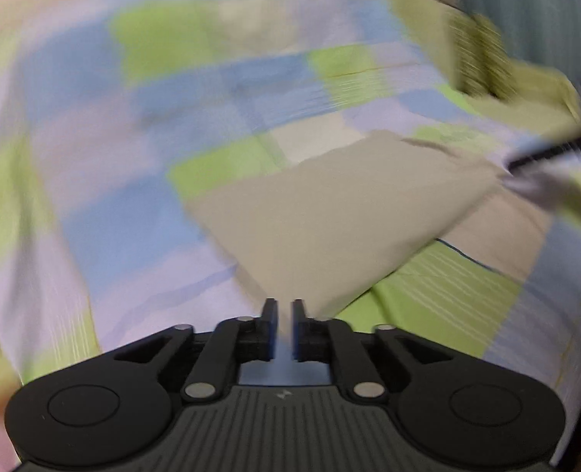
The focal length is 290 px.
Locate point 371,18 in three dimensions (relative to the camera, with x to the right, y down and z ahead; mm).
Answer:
(212, -561, 560)

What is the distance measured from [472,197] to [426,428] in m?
0.289

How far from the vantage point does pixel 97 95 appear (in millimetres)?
317

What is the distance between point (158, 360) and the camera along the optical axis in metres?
0.069

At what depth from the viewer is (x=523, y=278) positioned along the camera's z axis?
0.584 ft

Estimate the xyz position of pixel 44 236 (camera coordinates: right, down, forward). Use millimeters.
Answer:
(-323, -1, 274)

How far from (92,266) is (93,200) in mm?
91

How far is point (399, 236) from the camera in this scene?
0.802ft

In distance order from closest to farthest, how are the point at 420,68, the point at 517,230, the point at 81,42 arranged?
the point at 517,230 → the point at 81,42 → the point at 420,68

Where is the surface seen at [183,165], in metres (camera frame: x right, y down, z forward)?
(-0.158, -0.105, 0.393)

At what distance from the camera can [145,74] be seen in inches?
13.97

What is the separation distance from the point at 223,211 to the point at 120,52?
0.318 metres

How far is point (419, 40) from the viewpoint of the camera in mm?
711

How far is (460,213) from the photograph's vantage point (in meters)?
0.251

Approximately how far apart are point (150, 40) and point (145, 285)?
38.5 centimetres

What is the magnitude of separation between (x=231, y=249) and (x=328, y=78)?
44.2 cm

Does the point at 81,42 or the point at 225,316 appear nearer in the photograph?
the point at 225,316

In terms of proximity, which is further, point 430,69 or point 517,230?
point 430,69

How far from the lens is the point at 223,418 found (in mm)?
48

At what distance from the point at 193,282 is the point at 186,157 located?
219 mm

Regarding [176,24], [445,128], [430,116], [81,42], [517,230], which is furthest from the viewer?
[430,116]

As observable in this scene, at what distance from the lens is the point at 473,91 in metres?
0.880
